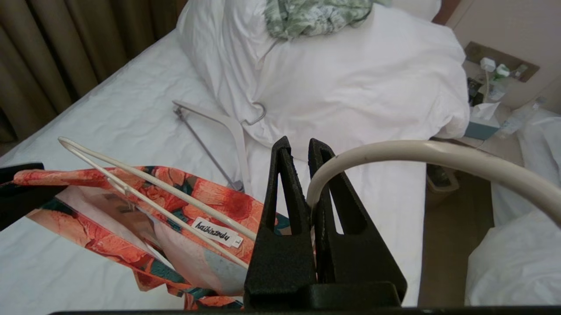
- If you measured from the camera, would pixel [17, 23] or pixel [356, 138] be closer?
[A] pixel [17, 23] [B] pixel [356, 138]
- [B] pixel [356, 138]
- I want to know how far pixel [469, 274] is from the camera.
[A] 107.6 cm [B] 329.8 cm [C] 188.4 cm
- [A] 107.6 cm
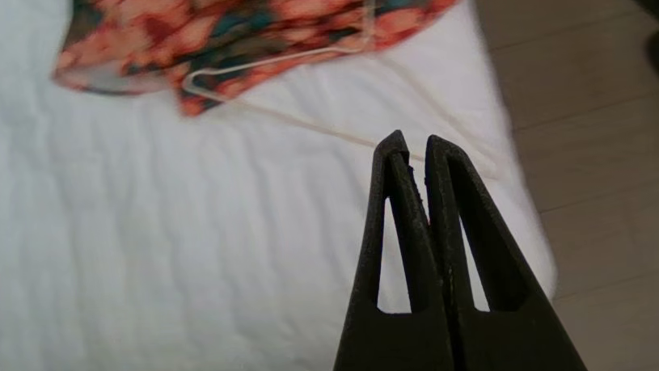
- If you measured from the camera, would pixel [162, 211] or pixel [535, 199] be closer?
[A] pixel [535, 199] [B] pixel [162, 211]
- [B] pixel [162, 211]
- I want to know how far pixel [614, 68] is from the camera.
[A] 239.7 cm [B] 497.7 cm [C] 115.5 cm
- [C] 115.5 cm
